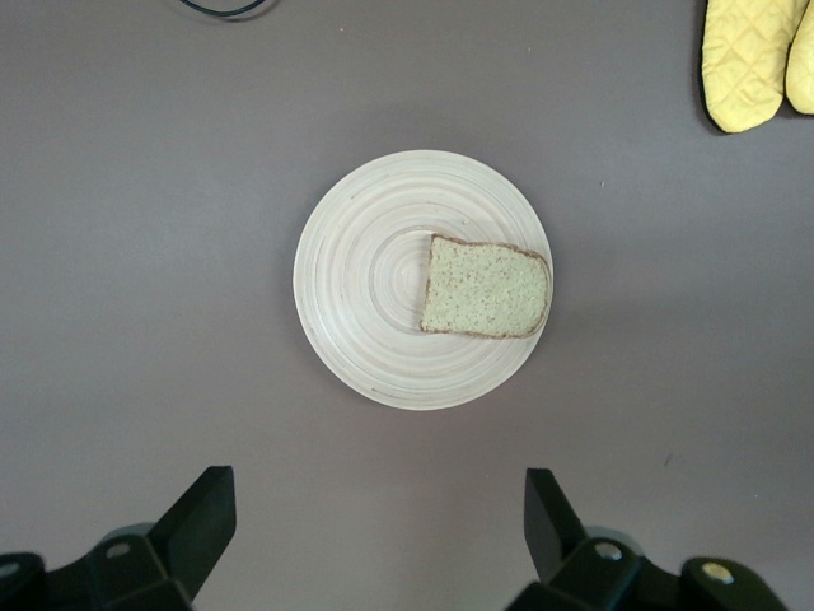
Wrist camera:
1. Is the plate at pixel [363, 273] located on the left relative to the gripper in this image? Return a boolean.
True
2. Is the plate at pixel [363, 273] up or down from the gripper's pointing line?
Up.
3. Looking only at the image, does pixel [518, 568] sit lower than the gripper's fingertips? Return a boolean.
True.
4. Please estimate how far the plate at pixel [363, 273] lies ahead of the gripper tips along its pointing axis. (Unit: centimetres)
42.9 cm.
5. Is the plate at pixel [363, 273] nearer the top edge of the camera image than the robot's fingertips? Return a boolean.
True.
